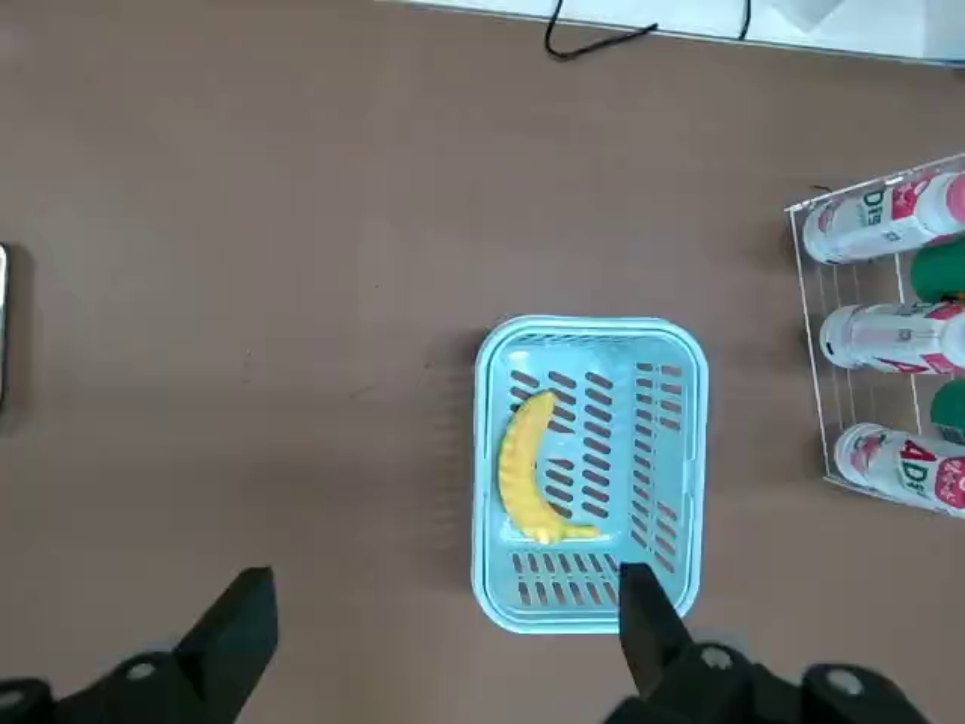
- How far does the curved yellow banana near (528, 509) sit from the light blue basket near (624, 441)? Answer in inches. Number only.
= 5.1
- 3.5 in wide hole, the light blue basket pass or not
= No
